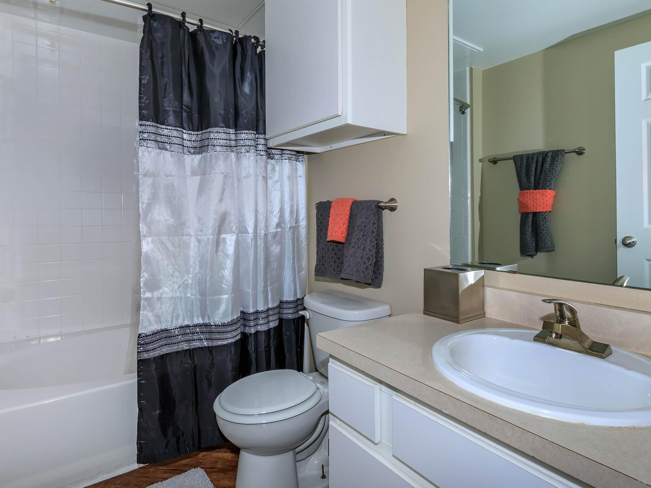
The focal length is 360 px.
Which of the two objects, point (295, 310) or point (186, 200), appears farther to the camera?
point (295, 310)

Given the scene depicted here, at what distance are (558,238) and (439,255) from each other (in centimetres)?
40

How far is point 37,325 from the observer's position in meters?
2.00

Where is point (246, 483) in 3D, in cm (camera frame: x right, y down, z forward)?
(-31, 93, 139)

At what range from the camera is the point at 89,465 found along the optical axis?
1502 mm

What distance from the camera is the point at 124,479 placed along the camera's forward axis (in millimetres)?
1564

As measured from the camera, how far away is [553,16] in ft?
3.45

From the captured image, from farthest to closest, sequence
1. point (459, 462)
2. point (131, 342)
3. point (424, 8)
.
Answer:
1. point (131, 342)
2. point (424, 8)
3. point (459, 462)

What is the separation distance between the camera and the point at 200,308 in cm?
169

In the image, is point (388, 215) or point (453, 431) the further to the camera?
point (388, 215)

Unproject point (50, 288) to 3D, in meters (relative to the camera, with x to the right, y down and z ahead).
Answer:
(-1.60, 0.26, 2.04)

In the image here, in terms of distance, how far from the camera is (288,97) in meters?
1.58

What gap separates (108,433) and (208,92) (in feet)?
5.22

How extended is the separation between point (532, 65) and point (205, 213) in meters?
1.38

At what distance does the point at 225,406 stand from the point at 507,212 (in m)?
1.22

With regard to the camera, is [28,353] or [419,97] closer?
[419,97]

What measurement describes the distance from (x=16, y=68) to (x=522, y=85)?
249 centimetres

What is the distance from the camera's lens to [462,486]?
671mm

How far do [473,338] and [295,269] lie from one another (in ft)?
3.81

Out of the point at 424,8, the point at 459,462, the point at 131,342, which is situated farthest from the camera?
the point at 131,342

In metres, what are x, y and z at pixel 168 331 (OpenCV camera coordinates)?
(-0.72, 0.40, 1.62)

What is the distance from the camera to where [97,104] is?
2146 mm

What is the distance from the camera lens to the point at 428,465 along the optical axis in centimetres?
73
